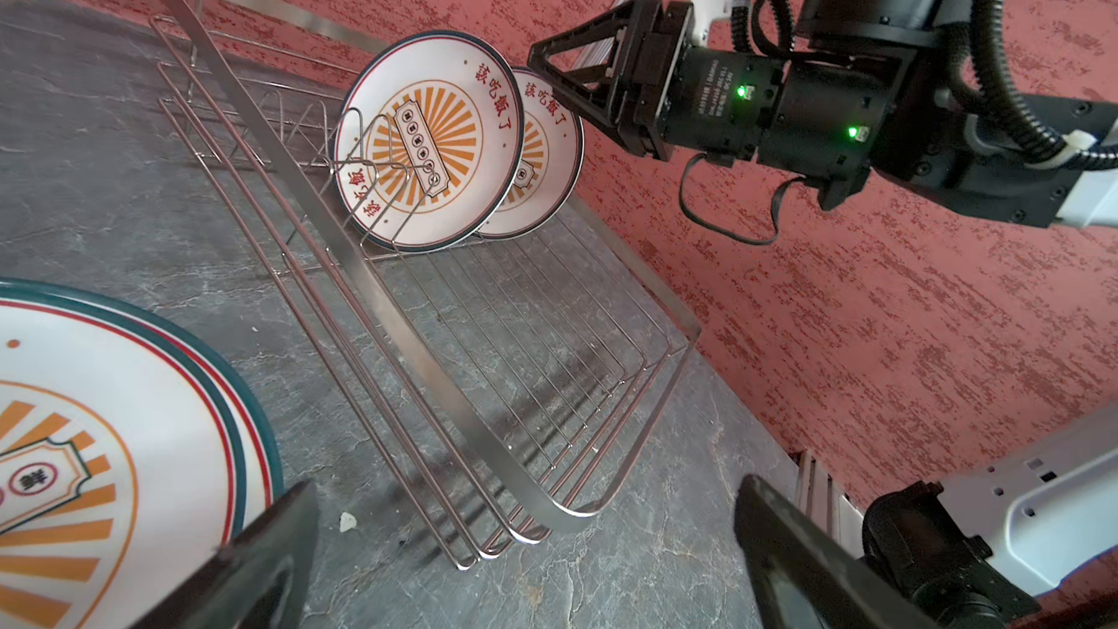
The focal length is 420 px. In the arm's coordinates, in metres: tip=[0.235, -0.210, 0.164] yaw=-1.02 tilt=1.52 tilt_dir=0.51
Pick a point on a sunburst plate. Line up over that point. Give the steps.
Sunburst plate: at (64, 440)
Going straight down, the gripper lands: below the image
Gap right in the image: about -0.121 m
Gap up in the image: about 0.055 m
Image right, in the arm's axes = (cos(yaw), sin(yaw)) = (cos(-1.02), sin(-1.02)) = (0.523, -0.852)
Image up, in the arm's axes = (-sin(yaw), cos(yaw)) = (0.852, 0.523)
Move = gap right * image right + gap up * image up = -0.121 * (0.523, -0.852) + 0.055 * (0.852, 0.523) = (-0.016, 0.132) m
New position = tip + move = (0.235, -0.210) + (-0.016, 0.132) = (0.219, -0.078) m
Distance to move = sqrt((-0.016)^2 + 0.132^2) = 0.133 m
Lined up before moving (within 0.02 m)? 0.133 >= 0.02, so no
